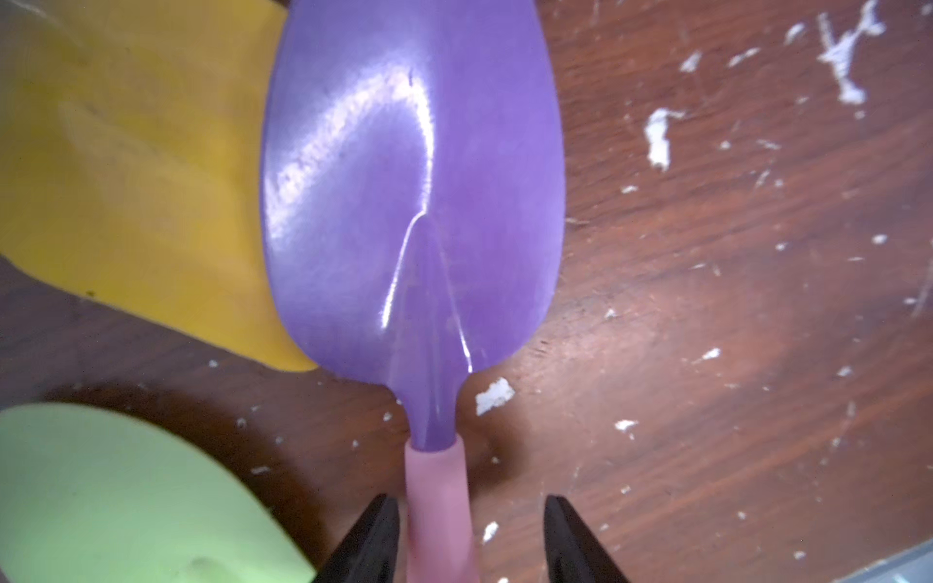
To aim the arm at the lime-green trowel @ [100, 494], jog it 4.0 inches left and 0.2 inches up.
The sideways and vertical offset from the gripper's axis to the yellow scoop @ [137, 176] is 2.9 inches left and 3.2 inches up.
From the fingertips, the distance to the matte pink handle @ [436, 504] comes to 0.4 inches.
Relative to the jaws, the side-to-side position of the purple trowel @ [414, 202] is 0.5 inches left.
